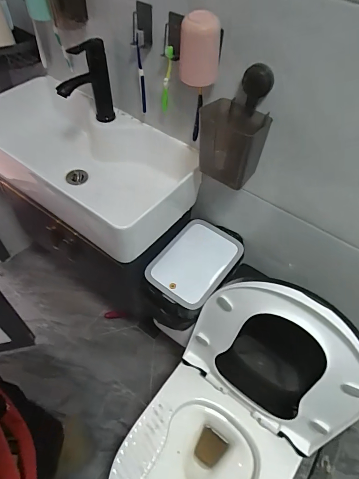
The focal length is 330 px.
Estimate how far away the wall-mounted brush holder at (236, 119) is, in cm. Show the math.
Opposite edges: (247, 67), (240, 188)
Physical span: about 23.9 cm
Span in the image = sqrt((247 - 240)^2 + (188 - 67)^2) = 121 px
Distance = focal length * physical span / span in the image = 330 * 23.9 / 121 = 65.2 cm
